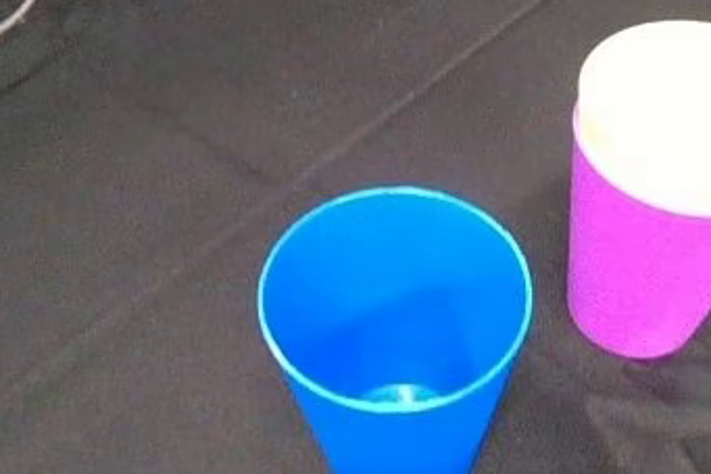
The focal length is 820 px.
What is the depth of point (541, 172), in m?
0.328
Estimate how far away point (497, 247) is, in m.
0.203
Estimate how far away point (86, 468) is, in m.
0.254
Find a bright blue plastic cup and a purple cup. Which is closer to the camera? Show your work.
Bright blue plastic cup: at (395, 293), depth ≈ 23.8 cm
Purple cup: at (701, 122), depth ≈ 21.5 cm
Comparison: 21.5 < 23.8
Closer: purple cup
